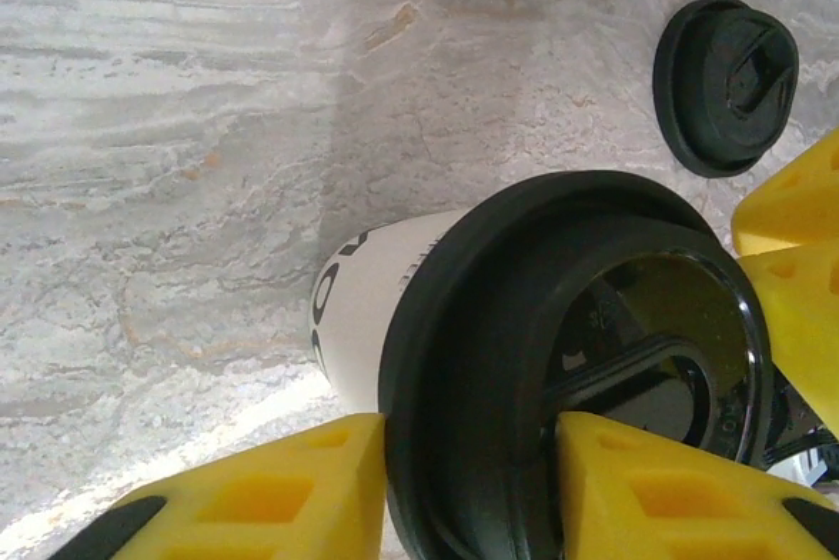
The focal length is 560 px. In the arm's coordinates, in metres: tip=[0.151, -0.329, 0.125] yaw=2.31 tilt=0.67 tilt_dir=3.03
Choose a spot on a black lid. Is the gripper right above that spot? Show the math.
Black lid: pixel (728, 60)
Going straight down, the gripper lands at: (471, 443)
Gap right in the image ≈ 0.193 m
Gap up in the image ≈ 0.111 m
Image right, in the arm's axes = (cos(yaw), sin(yaw)) = (cos(2.31), sin(2.31)) = (-0.674, 0.739)
Image up, in the arm's axes = (-sin(yaw), cos(yaw)) = (-0.739, -0.674)
Move = gap right · image right + gap up · image up = 0.193 · (-0.674, 0.739) + 0.111 · (-0.739, -0.674) = (-0.212, 0.068) m
Goal = tip + move = (0.151, -0.329) + (-0.212, 0.068) = (-0.061, -0.261) m
Distance to move = √((-0.212)² + 0.068²) = 0.223 m
Lined up (within 0.02 m)? 0.223 ≥ 0.02, so no
